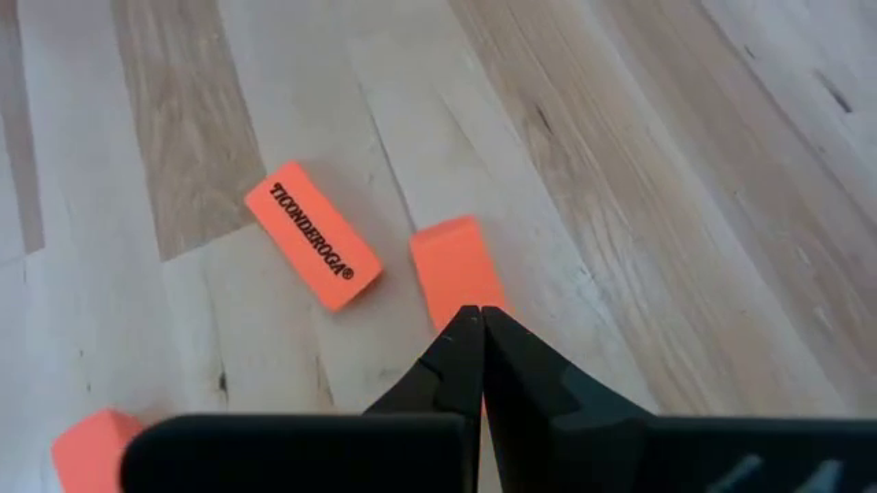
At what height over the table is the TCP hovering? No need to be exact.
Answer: 0.03m
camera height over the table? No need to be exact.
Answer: 0.14m
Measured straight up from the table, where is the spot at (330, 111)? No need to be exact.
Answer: 0.00m
